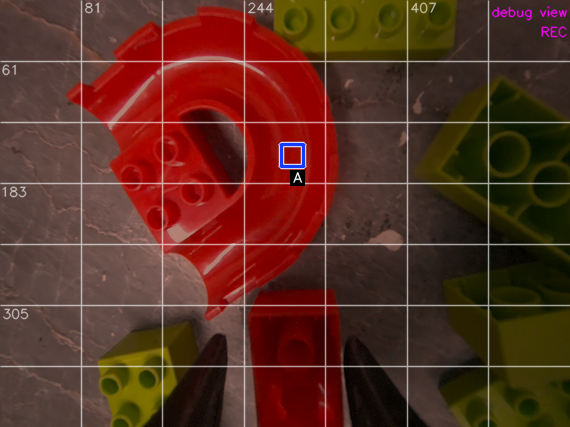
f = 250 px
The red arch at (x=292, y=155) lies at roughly 9.3 centimeters from the camera.
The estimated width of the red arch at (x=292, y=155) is 7.9 centimeters.
